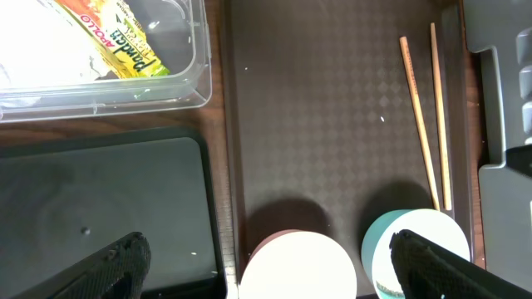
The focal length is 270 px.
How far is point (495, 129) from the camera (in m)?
0.335
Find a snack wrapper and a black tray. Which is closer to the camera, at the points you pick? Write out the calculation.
Snack wrapper: pixel (104, 17), depth ≈ 24.1 cm
Black tray: pixel (327, 166), depth ≈ 31.9 cm
Comparison: 24.1 < 31.9
Answer: snack wrapper
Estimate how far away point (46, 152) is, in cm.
26.5
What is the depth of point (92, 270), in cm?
6.7
